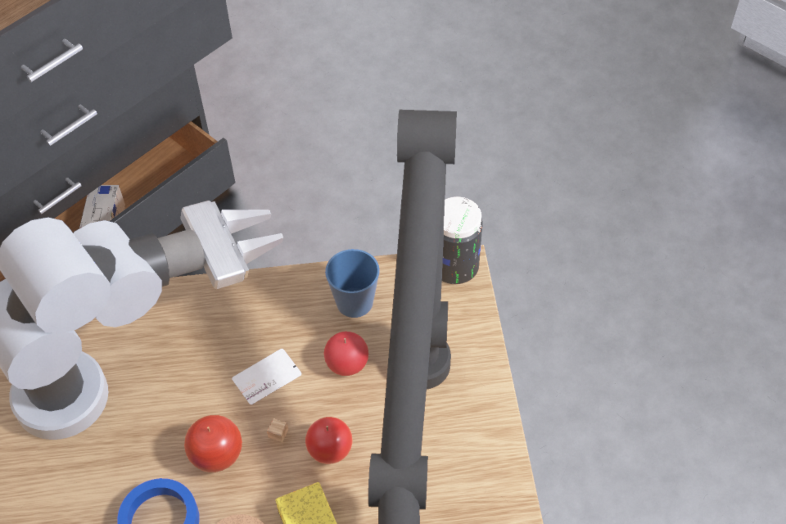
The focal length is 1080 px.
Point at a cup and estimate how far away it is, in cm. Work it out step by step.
Location: (353, 277)
Edge pixels: (344, 250), (367, 312)
Size in the image = √((367 − 344)² + (312 − 250)²) = 66 px
Actual size ≈ 9.6 cm
Depth = focal length × actual size ÷ size in the image = 1080 × 9.6 ÷ 66 = 157.1 cm
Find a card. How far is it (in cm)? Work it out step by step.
Location: (266, 376)
Edge pixels: (240, 391), (292, 361)
Size in the image = √((292 − 240)² + (391 − 361)²) = 60 px
Actual size ≈ 8.5 cm
Depth = focal length × actual size ÷ size in the image = 1080 × 8.5 ÷ 60 = 153.0 cm
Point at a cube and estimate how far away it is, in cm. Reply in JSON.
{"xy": [277, 430], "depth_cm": 146.7}
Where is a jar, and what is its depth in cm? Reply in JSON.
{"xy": [461, 240], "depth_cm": 154.2}
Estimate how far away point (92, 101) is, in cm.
191.3
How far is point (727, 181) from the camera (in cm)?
254.9
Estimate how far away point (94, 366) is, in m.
1.515
